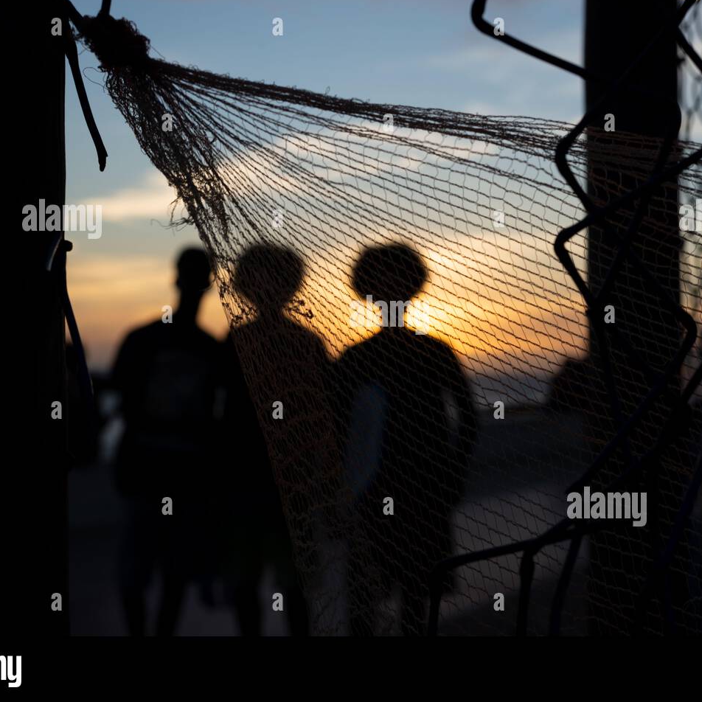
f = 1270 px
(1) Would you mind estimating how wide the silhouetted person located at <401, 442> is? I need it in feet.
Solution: around 1.6 ft
